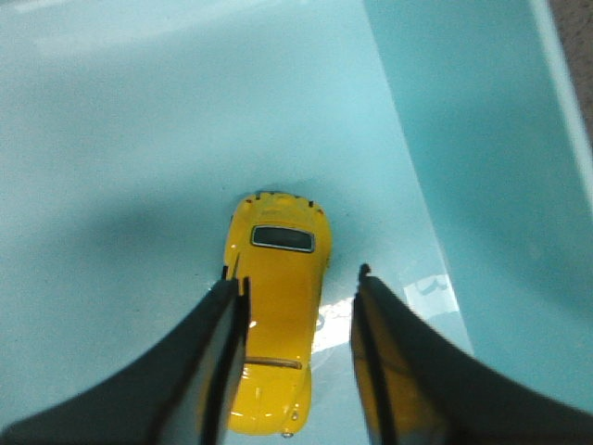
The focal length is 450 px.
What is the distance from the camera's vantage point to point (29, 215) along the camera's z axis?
0.208 metres

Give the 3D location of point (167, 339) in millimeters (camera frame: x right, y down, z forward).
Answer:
(-25, 27, 89)

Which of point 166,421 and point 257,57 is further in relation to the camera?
point 257,57

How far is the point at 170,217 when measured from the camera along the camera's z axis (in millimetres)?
215

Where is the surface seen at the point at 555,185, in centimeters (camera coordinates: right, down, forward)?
(8.2, -0.5, 14.6)

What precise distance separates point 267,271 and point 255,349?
31 mm

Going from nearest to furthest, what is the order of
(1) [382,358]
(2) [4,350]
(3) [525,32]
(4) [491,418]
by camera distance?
1. (4) [491,418]
2. (1) [382,358]
3. (3) [525,32]
4. (2) [4,350]

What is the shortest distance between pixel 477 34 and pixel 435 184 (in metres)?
0.076

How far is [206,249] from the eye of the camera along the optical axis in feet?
0.711

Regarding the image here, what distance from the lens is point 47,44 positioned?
0.212 meters

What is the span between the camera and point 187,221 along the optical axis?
0.216m

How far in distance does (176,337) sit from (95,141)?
15.2cm

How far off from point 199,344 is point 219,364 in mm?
16

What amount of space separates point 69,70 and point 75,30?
2.0 centimetres

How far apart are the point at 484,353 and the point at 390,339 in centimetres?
15.8

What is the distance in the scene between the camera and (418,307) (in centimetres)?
22.8

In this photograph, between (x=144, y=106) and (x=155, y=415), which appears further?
(x=144, y=106)

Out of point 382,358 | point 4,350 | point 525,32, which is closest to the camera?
point 382,358

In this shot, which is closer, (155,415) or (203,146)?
(155,415)

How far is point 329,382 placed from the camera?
222 millimetres

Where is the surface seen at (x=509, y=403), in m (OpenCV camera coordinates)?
(0.029, 0.027, 0.062)

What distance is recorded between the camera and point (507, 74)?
15.1 centimetres

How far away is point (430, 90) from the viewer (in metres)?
0.198
